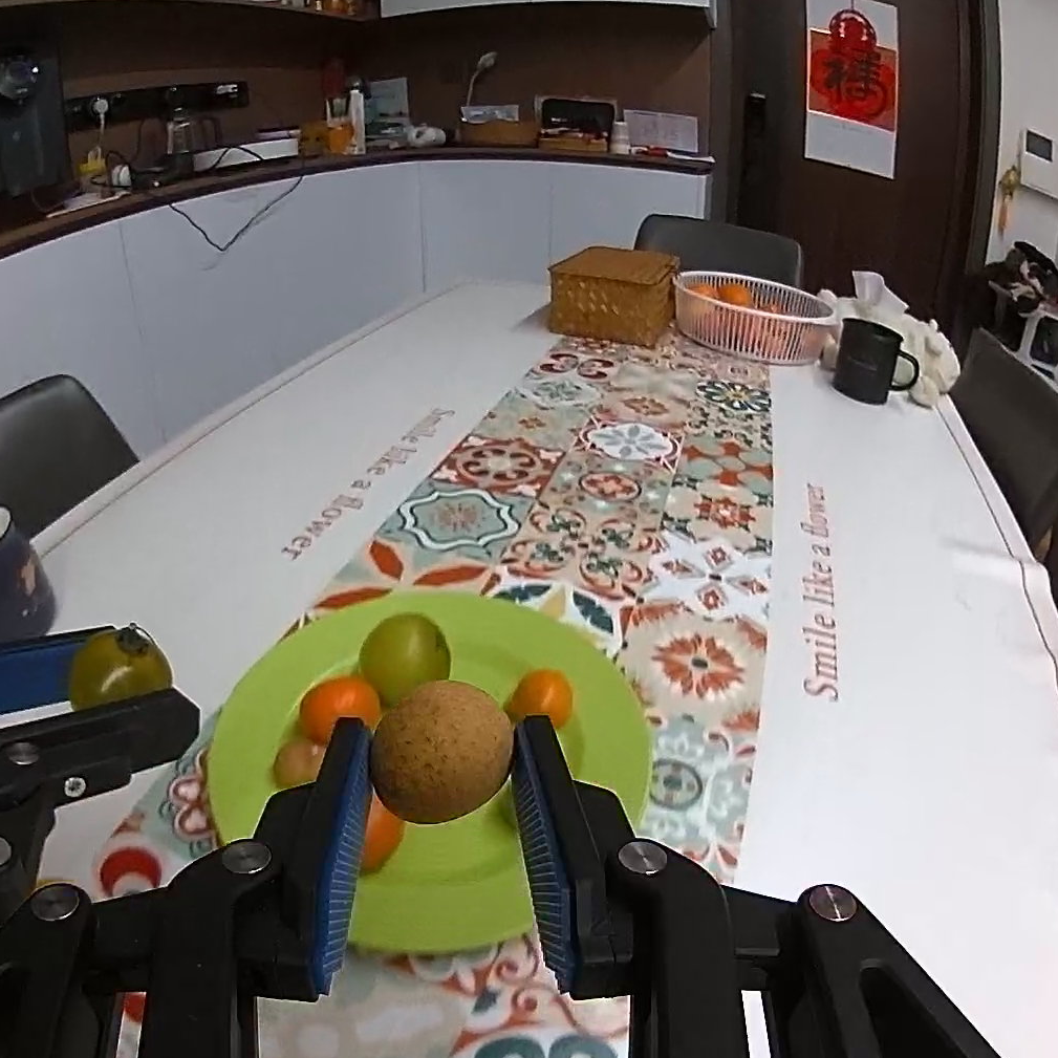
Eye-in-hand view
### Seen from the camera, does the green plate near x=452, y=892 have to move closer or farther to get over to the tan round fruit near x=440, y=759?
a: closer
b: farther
a

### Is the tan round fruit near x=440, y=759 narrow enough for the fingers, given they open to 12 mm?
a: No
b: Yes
a

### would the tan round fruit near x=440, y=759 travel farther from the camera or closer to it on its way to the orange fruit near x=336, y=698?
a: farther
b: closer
a

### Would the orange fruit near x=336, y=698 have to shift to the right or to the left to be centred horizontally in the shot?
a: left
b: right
b

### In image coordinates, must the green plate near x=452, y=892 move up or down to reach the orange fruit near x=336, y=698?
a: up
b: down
a

